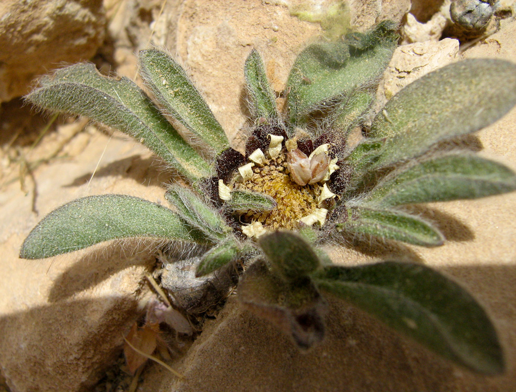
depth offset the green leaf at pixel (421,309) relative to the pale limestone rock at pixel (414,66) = -3 cm
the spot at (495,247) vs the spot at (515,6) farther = the spot at (515,6)
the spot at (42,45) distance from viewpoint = 11 cm
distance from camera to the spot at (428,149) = 6 cm
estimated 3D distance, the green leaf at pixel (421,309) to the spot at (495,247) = 2 cm
